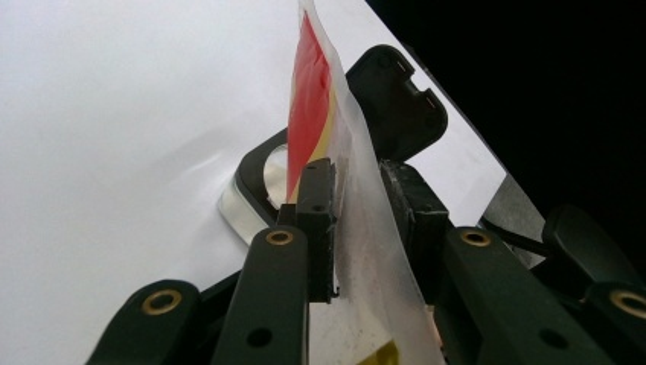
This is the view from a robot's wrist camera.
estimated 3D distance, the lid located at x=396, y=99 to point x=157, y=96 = 0.21 meters
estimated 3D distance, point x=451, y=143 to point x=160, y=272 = 0.37 meters
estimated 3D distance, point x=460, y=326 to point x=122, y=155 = 0.27 meters
